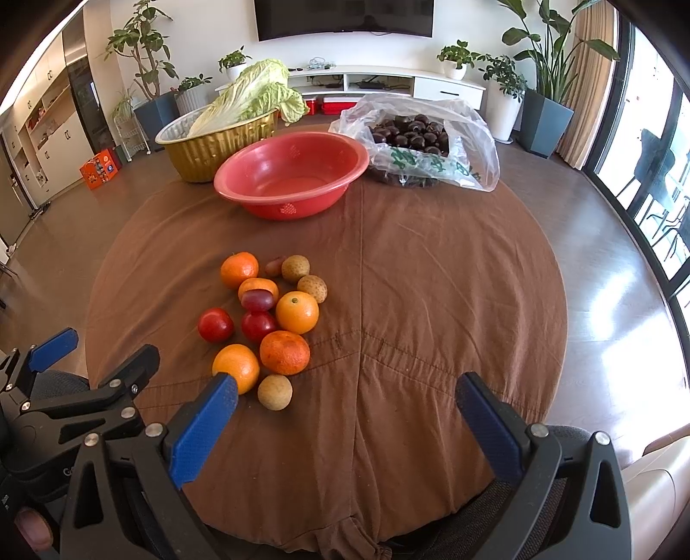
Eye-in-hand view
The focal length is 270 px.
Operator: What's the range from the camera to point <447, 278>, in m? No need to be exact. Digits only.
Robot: 0.25
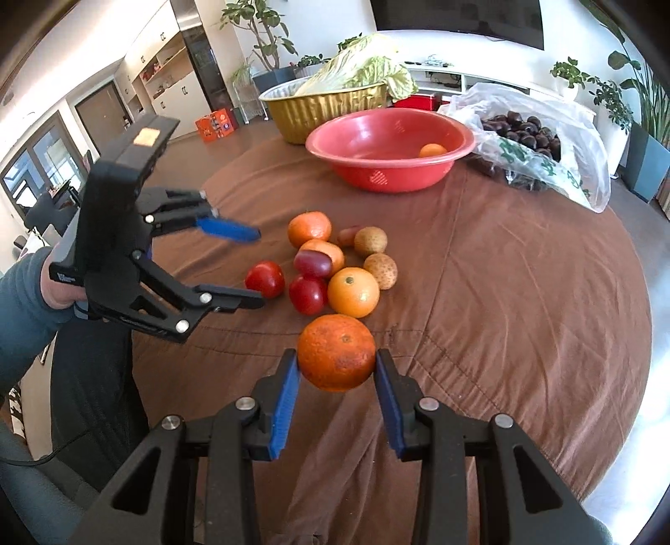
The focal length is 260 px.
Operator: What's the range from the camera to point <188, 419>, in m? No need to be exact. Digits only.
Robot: 0.16
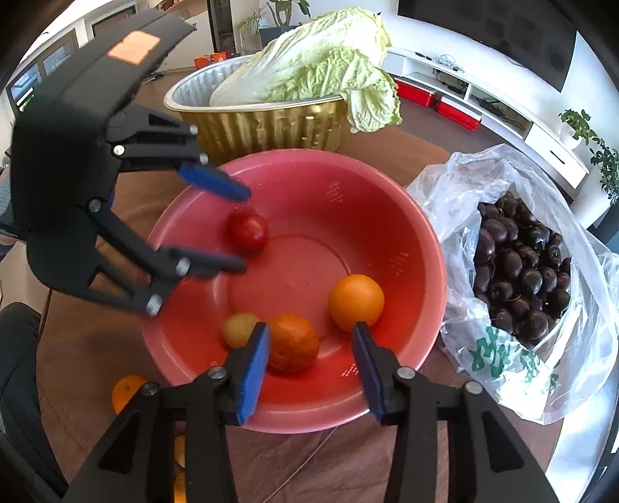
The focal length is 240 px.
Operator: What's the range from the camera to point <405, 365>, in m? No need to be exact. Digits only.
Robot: 0.10
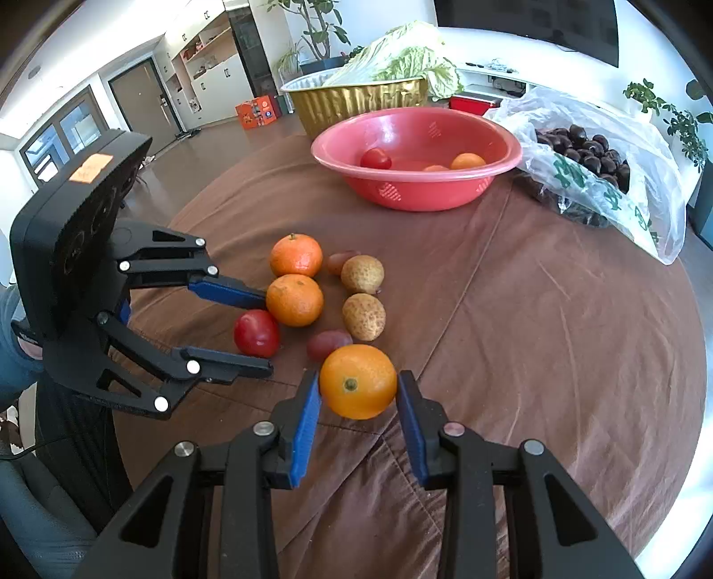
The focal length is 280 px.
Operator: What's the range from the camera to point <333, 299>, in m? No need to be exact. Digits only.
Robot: 0.18
